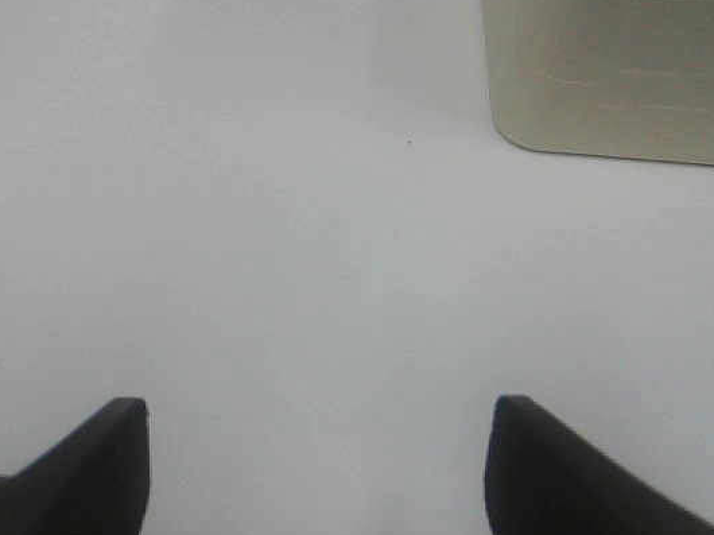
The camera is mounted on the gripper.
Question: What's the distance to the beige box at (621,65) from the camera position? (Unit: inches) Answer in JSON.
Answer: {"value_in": 15.6}

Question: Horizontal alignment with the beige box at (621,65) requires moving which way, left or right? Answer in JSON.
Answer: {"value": "right"}

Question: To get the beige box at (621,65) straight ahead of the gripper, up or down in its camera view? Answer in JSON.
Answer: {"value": "up"}

